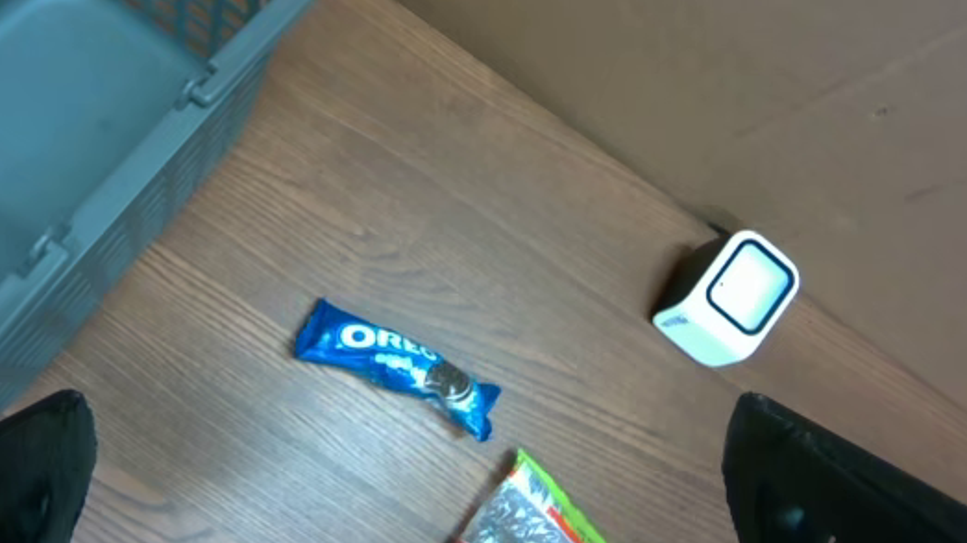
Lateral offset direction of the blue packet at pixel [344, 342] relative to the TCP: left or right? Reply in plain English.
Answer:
Left, I think.
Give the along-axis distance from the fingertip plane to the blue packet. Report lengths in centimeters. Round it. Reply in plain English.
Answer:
Something like 34 cm.
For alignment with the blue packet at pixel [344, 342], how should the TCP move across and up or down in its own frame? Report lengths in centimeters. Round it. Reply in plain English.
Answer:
Shift 5 cm left and 25 cm down.
